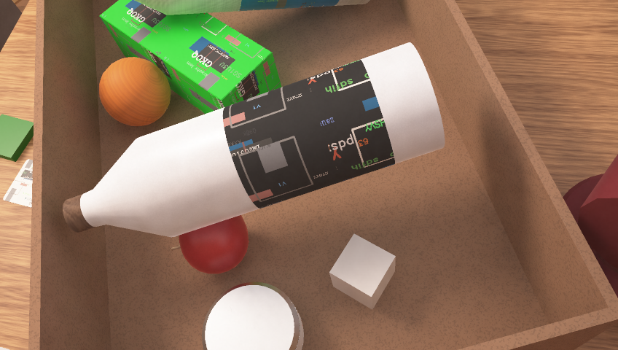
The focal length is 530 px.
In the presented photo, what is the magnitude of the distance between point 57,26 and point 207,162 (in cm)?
30.8

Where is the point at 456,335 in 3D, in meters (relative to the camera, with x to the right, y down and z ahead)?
(0.128, 0.139, 0.462)

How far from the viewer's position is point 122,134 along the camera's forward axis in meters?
0.612

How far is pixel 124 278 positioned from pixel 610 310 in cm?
41.8

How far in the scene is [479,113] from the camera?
18.98 inches

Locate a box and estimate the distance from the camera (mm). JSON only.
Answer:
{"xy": [194, 54], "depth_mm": 563}

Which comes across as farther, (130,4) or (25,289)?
(130,4)

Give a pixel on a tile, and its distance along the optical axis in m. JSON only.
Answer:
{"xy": [14, 136], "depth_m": 0.622}

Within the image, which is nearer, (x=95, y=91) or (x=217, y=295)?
(x=217, y=295)

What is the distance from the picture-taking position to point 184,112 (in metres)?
0.616

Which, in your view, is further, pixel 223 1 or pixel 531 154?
pixel 223 1

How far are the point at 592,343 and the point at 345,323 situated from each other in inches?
8.21

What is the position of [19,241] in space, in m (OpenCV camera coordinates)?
(-0.307, 0.071, 0.565)

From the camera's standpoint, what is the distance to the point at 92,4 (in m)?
0.725

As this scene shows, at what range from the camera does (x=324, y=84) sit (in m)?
0.401

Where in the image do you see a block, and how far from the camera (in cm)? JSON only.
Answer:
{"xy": [363, 270], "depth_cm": 45.7}

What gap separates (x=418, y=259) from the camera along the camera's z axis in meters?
0.498

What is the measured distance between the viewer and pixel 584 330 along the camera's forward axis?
351mm

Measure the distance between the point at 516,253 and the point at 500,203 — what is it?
47 millimetres

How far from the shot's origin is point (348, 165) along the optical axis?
0.405 meters

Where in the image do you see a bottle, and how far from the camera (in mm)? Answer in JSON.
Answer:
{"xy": [269, 148], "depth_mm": 394}
